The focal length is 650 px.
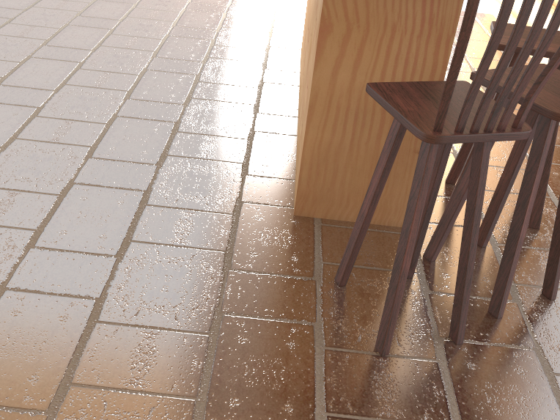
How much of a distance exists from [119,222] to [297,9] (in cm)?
406

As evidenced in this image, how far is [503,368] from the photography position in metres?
2.34

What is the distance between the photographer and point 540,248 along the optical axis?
10.0 feet

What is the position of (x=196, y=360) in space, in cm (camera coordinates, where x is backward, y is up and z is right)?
(-220, -51, -29)

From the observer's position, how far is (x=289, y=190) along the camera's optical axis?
3260 mm

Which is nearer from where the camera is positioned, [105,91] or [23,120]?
[23,120]

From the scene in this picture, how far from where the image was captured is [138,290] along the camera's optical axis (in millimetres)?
2481

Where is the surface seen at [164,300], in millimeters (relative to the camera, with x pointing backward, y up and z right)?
(-2447, -344, -438)

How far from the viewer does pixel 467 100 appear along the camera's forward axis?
1860 mm

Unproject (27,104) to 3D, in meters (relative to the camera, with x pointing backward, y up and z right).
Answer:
(-3.82, 0.63, -1.50)

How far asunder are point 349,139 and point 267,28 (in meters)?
3.07

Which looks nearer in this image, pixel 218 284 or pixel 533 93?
pixel 533 93

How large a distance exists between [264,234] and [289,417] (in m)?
1.03

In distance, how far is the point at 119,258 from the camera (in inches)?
104

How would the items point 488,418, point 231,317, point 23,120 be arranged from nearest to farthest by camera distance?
point 488,418
point 231,317
point 23,120

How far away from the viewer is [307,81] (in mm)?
3192

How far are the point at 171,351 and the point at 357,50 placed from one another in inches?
54.8

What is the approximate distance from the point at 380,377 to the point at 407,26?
53.4 inches

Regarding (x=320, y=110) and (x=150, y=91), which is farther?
(x=150, y=91)

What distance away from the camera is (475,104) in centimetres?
214

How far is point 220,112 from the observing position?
4.00 metres

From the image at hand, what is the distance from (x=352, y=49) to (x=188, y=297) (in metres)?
1.19

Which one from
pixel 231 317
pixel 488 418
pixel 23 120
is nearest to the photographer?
pixel 488 418
